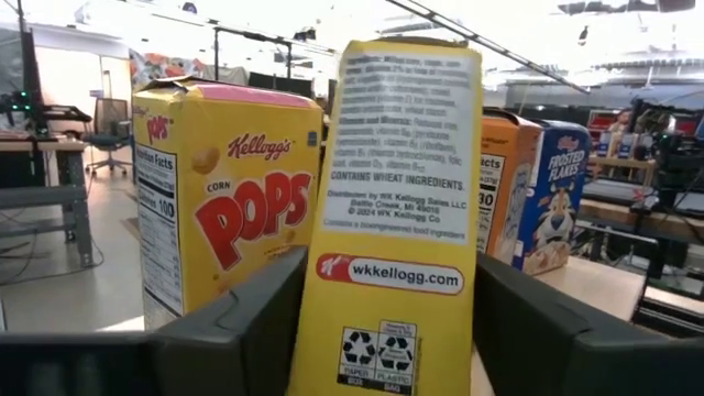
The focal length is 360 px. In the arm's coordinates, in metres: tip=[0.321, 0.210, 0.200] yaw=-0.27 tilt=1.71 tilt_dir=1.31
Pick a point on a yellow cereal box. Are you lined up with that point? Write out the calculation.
Yellow cereal box: pixel (385, 341)
Spot straight below the gripper: (387, 263)
Gap right in the image ≈ -0.002 m
Gap up in the image ≈ -0.031 m
Image right, in the arm's axes = (cos(yaw), sin(yaw)) = (cos(-0.27), sin(-0.27)) = (0.964, -0.267)
Image up, in the arm's axes = (-sin(yaw), cos(yaw)) = (0.267, 0.964)
Move = gap right × image right + gap up × image up = -0.002 × (0.964, -0.267) + (-0.031) × (0.267, 0.964) = (-0.010, -0.029) m
Goal = tip + move = (0.321, 0.210) + (-0.010, -0.029) = (0.311, 0.181) m
Distance to move = √((-0.010)² + (-0.029)²) = 0.031 m
Lined up (within 0.02 m)? 0.031 ≥ 0.02, so no
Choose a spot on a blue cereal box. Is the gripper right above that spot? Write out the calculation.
Blue cereal box: pixel (541, 254)
Spot straight below the gripper: (387, 263)
Gap right in the image ≈ 0.146 m
Gap up in the image ≈ 0.172 m
Image right, in the arm's axes = (cos(yaw), sin(yaw)) = (cos(-0.27), sin(-0.27)) = (0.964, -0.267)
Image up, in the arm's axes = (-sin(yaw), cos(yaw)) = (0.267, 0.964)
Move = gap right × image right + gap up × image up = 0.146 × (0.964, -0.267) + 0.172 × (0.267, 0.964) = (0.187, 0.127) m
Goal = tip + move = (0.321, 0.210) + (0.187, 0.127) = (0.508, 0.337) m
Distance to move = √(0.187² + 0.127²) = 0.226 m
Lined up (within 0.02 m)? 0.226 ≥ 0.02, so no
